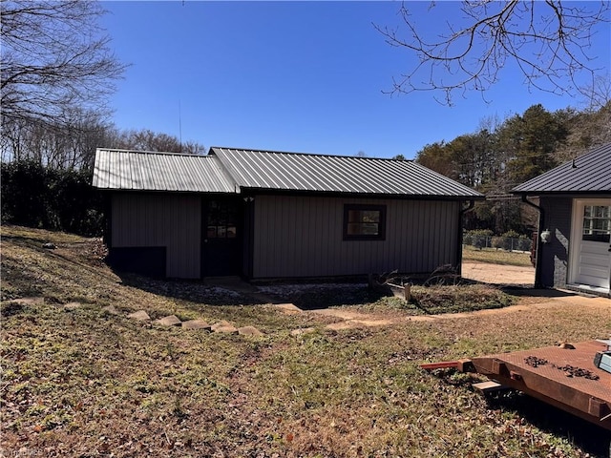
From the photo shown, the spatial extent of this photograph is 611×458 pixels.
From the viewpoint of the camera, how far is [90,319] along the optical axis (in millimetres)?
5418

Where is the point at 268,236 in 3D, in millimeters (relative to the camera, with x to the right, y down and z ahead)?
(-890, 173, 10648)

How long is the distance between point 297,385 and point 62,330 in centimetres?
265

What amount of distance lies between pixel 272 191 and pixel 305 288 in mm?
2418

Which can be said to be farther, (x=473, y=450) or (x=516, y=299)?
(x=516, y=299)

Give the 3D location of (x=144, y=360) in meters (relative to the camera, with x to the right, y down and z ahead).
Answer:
(-1.65, 1.35, 4.52)

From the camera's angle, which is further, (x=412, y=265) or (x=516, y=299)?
(x=412, y=265)

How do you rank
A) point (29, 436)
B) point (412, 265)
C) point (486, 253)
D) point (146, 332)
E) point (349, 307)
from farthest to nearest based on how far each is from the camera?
point (486, 253) > point (412, 265) > point (349, 307) > point (146, 332) > point (29, 436)

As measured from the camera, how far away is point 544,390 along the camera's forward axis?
3.39 meters

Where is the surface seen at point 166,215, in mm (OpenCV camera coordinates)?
(-3343, -333, 10586)

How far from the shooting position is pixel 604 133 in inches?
801

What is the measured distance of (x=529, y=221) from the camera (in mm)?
29094

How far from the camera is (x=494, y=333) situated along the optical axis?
6508 millimetres

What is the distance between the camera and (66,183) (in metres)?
16.6

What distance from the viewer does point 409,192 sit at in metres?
11.5

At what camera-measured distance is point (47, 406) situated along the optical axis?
10.7ft

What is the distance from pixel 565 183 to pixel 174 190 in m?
9.32

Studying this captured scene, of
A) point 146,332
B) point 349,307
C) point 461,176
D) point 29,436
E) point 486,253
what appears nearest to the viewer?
point 29,436

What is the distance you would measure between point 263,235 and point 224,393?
22.1 ft

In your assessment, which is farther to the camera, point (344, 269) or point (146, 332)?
point (344, 269)

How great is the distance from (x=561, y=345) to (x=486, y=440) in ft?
5.20

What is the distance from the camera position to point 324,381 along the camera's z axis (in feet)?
14.4

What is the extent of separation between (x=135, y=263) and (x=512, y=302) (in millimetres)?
8550
